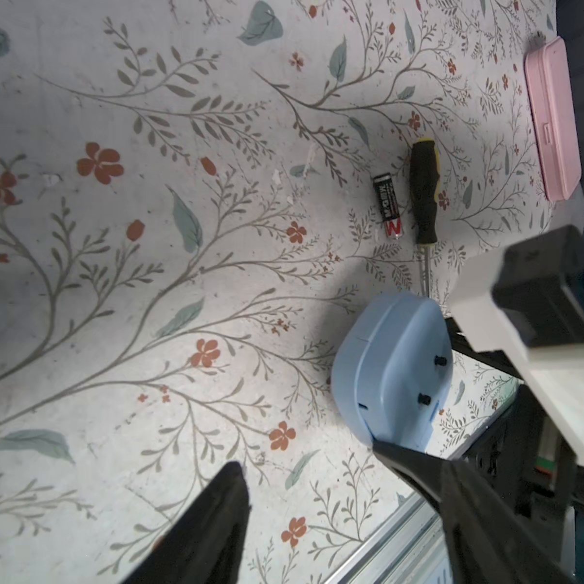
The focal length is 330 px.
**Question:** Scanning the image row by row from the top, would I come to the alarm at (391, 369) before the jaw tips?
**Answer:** Yes.

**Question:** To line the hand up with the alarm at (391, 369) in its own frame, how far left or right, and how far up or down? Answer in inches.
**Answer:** The alignment correction needed for the alarm at (391, 369) in the tool frame is 1.1 in to the right and 1.1 in down.

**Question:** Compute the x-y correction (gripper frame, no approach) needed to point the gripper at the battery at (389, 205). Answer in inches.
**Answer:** Go 1.5 in to the right and 1.2 in up.

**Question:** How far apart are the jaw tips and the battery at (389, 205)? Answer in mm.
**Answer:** The gap is 196 mm.

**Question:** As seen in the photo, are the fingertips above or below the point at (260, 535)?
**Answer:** In the photo, the fingertips are above the point at (260, 535).

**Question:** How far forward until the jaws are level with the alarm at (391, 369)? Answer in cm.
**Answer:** 8.1 cm from the fingertips.

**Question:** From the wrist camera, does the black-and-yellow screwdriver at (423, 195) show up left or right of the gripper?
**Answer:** The answer is right.

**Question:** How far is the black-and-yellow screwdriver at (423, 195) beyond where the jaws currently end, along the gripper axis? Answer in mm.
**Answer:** 215 mm or so.

